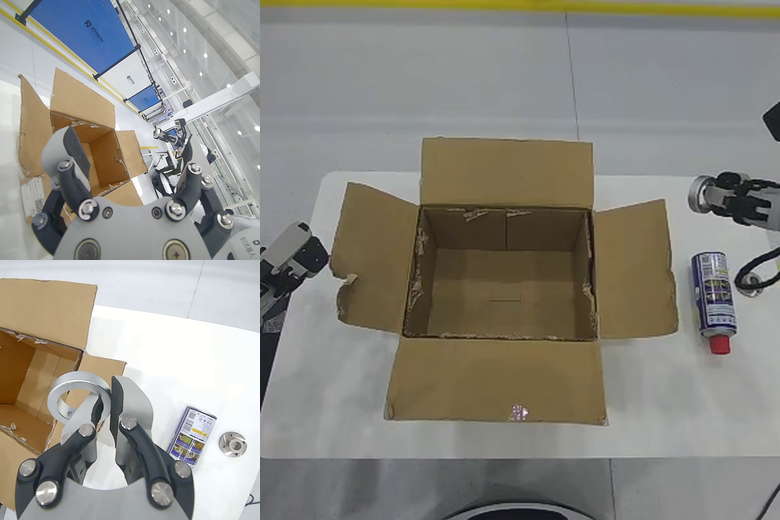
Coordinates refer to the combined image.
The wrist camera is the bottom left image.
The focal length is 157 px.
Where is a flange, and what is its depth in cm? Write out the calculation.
Location: (232, 444)
Edges: (232, 432), (232, 457)
Size in pixels = 457 - 432 = 25 px
Real size: about 5.4 cm
Distance from the camera = focal length * real size / size in pixels = 157 * 5.4 / 25 = 33.9 cm
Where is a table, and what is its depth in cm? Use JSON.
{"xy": [231, 371], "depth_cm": 37.1}
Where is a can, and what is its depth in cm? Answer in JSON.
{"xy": [192, 436], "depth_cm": 32.1}
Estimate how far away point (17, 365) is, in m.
0.505
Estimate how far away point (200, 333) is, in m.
0.404
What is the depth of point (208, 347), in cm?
39.3
